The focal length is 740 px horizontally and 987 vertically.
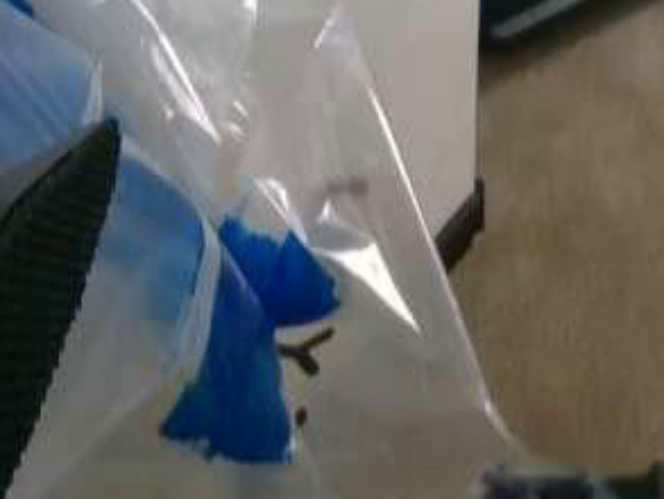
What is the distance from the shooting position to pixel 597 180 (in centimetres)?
92.1

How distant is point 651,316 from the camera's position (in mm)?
808

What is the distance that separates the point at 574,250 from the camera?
86.8 centimetres

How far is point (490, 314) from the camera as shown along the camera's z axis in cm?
83.3

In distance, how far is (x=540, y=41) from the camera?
1075 millimetres

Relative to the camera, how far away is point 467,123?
2.608 ft

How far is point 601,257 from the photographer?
2.816 ft

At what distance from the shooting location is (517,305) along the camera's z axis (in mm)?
834
